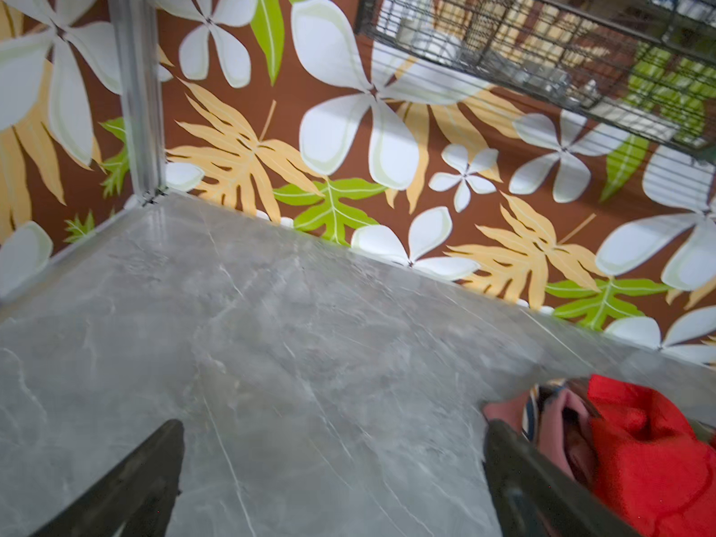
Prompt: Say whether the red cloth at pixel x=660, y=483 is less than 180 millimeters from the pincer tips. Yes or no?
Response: no

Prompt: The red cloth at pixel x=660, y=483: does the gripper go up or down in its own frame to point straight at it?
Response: down

